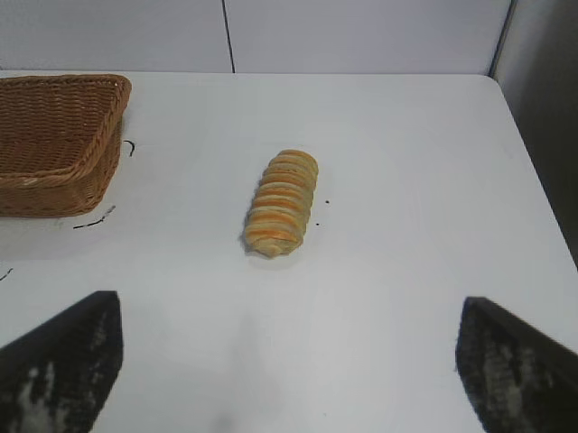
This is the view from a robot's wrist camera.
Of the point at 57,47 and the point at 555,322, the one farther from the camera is the point at 57,47.
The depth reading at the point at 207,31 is 68 cm.
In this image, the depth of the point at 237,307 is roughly 41 cm.
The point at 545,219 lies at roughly 48 cm from the camera.
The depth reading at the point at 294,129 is 61 cm.
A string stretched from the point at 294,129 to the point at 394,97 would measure 16 cm.
